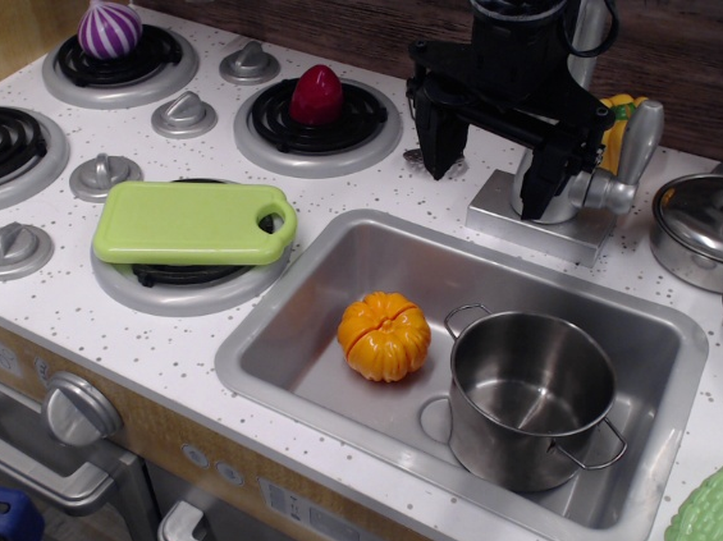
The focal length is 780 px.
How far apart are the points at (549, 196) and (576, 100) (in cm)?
4.6
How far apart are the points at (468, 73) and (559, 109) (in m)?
0.043
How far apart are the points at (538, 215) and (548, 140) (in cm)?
4.1
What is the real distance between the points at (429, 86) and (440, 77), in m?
0.007
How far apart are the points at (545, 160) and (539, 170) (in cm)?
0.8
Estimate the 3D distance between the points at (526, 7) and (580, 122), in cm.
5.6
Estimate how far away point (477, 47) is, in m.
0.332
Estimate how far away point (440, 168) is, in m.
0.403
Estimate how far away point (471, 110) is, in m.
0.368
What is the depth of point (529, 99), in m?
0.341
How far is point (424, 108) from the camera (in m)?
0.373
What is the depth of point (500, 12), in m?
0.304
